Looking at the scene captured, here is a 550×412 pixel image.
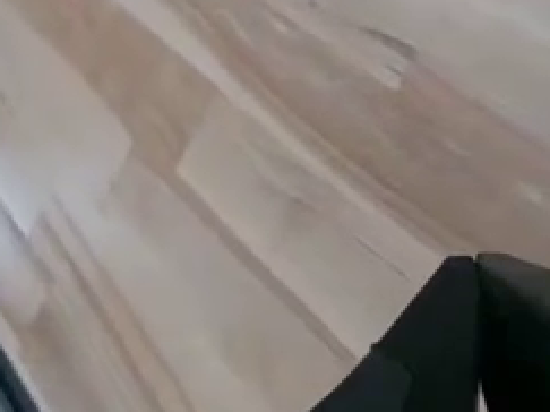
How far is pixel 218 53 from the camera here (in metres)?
0.341

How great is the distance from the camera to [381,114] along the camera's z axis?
27.6 cm

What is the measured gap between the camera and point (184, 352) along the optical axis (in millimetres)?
330

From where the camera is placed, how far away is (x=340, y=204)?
0.930ft

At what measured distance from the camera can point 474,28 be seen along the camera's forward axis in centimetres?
25.4

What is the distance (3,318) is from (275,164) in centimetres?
19.7

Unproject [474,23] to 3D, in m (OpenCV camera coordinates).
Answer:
(0.072, -0.066, 0.254)

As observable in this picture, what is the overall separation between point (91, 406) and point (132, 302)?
0.053 meters

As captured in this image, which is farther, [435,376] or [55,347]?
[55,347]

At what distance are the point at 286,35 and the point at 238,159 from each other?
0.189ft

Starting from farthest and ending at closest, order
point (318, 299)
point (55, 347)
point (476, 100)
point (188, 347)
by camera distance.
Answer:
point (55, 347)
point (188, 347)
point (318, 299)
point (476, 100)

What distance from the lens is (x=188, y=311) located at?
33.1 centimetres

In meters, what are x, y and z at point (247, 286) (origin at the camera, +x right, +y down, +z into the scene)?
(-0.009, 0.033, 0.310)

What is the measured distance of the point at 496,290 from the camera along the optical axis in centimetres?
9.1

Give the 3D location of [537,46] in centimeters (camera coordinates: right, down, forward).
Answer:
(9.0, -5.5, 23.7)

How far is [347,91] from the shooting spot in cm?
28.9

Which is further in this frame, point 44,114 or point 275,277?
point 44,114

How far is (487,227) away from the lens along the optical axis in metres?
0.241

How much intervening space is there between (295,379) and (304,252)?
0.048 m

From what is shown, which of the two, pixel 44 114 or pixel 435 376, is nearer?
pixel 435 376

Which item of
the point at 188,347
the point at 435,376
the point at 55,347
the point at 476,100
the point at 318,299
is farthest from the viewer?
the point at 55,347

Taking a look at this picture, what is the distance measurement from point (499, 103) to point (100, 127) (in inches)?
8.67

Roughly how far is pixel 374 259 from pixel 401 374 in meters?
0.204
